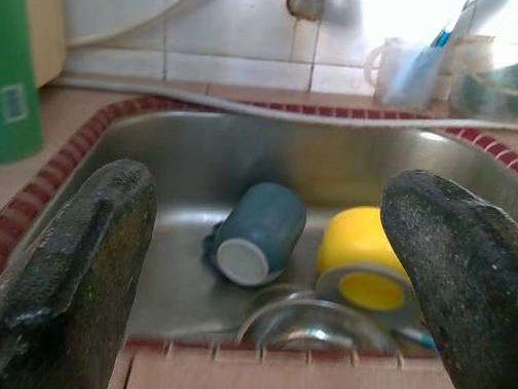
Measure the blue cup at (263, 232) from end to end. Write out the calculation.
Physical size ≈ 11.1 cm
Edge pixels: (226, 275), (296, 195)
Size in the image = √((296 − 226)² + (275 − 195)²) = 106 px
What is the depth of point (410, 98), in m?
0.485
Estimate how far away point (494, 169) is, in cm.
40.5
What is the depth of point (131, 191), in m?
0.086
